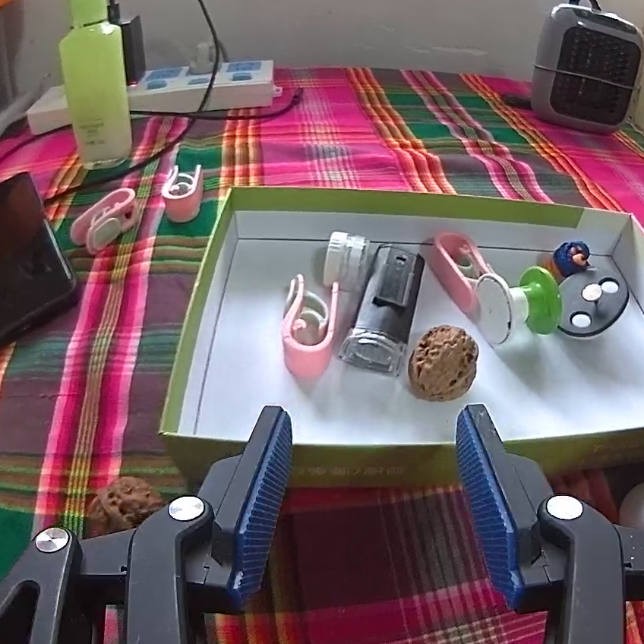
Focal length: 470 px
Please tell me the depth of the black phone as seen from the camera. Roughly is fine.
Approx. 21 cm

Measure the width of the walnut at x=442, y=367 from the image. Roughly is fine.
Approx. 3 cm

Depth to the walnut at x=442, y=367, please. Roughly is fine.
Approx. 18 cm

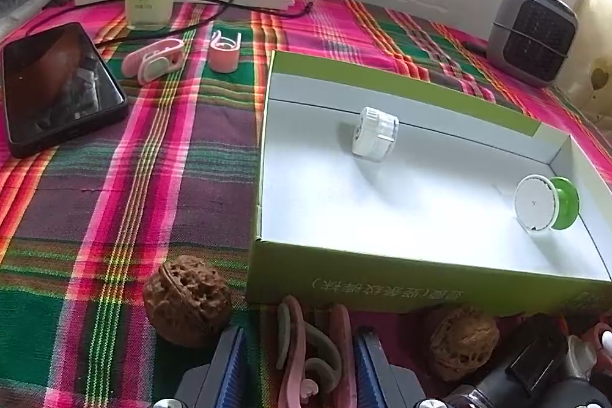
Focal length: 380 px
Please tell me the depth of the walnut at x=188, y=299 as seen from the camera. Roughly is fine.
Approx. 11 cm

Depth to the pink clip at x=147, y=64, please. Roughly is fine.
Approx. 21 cm

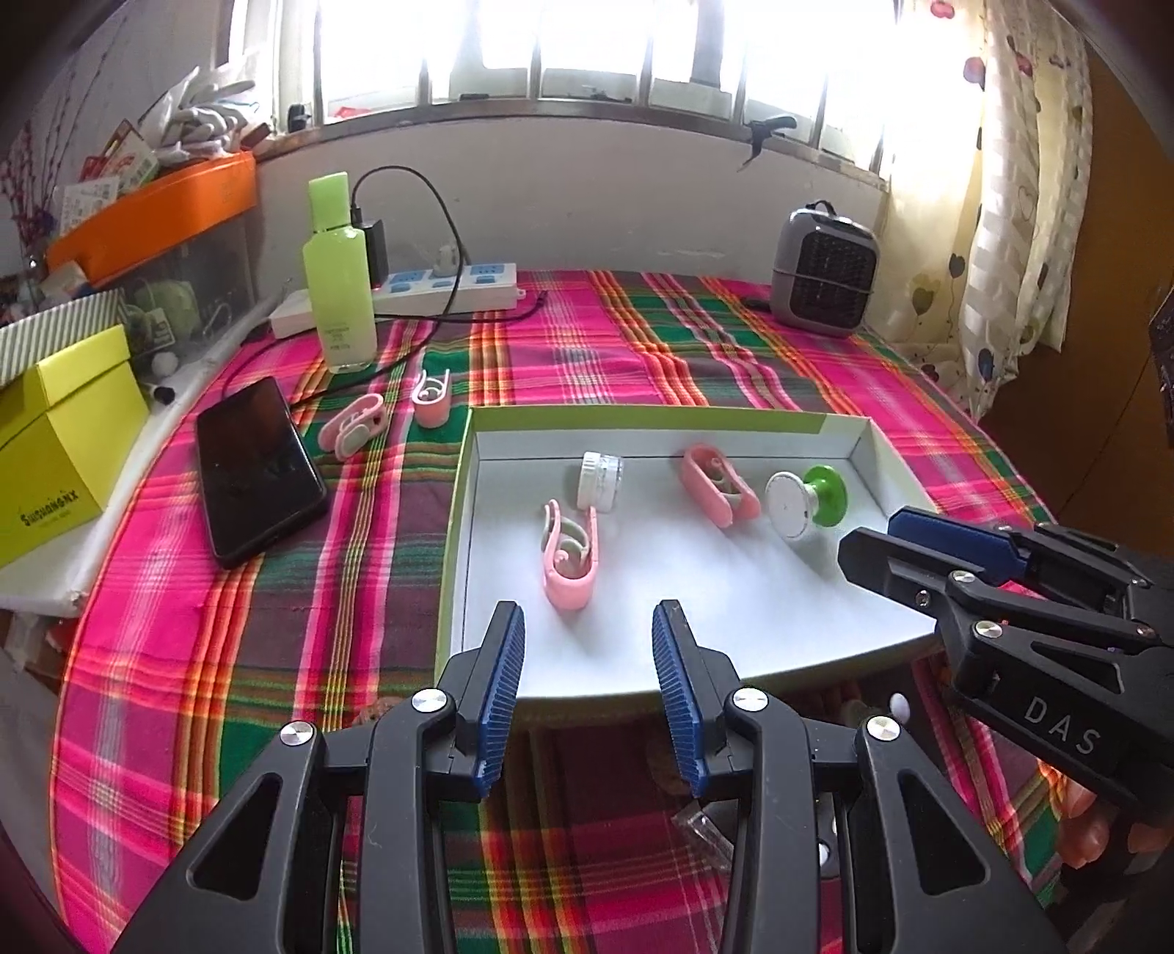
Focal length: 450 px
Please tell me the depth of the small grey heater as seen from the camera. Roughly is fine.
Approx. 36 cm

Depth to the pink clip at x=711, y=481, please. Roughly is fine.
Approx. 22 cm

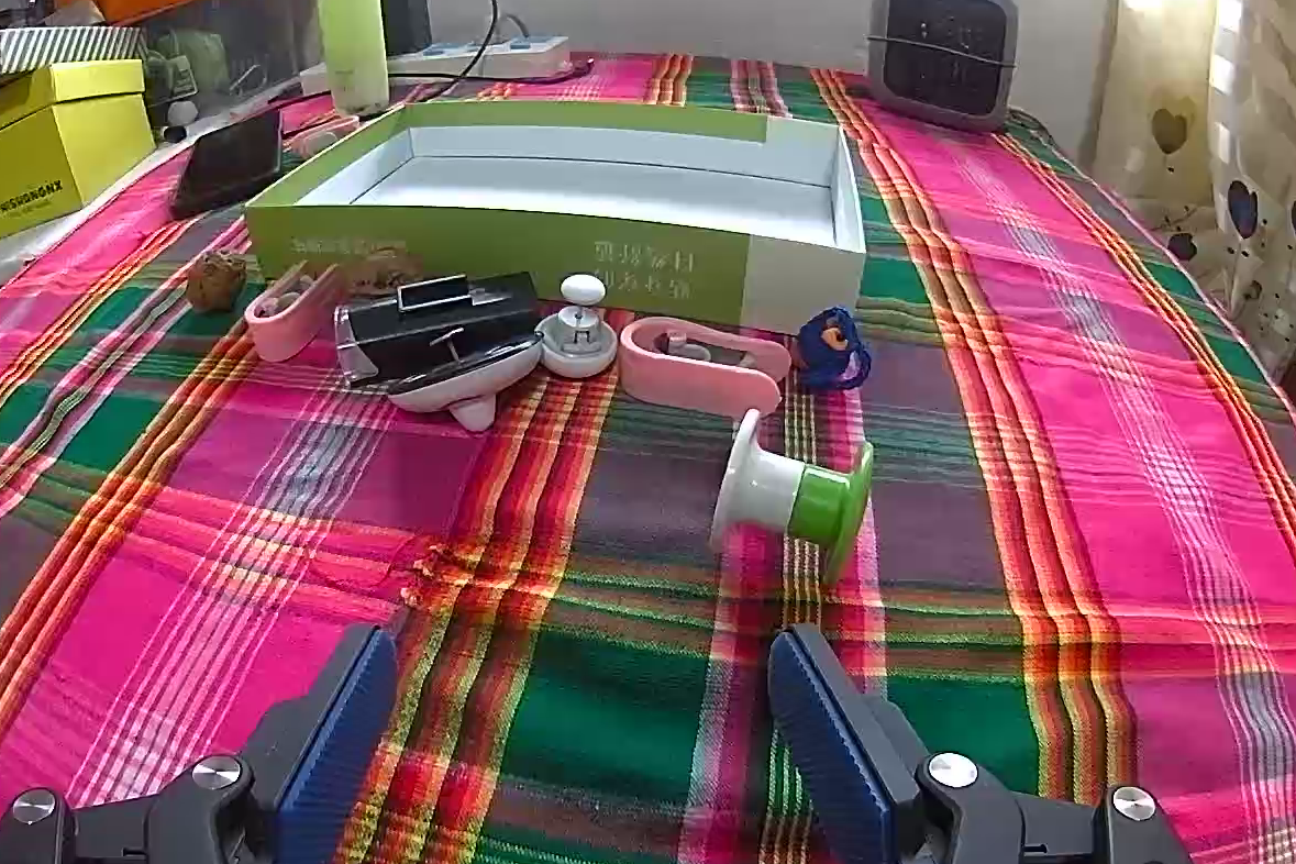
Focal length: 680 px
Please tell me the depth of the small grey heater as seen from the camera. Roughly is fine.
Approx. 37 cm

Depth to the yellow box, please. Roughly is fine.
Approx. 37 cm

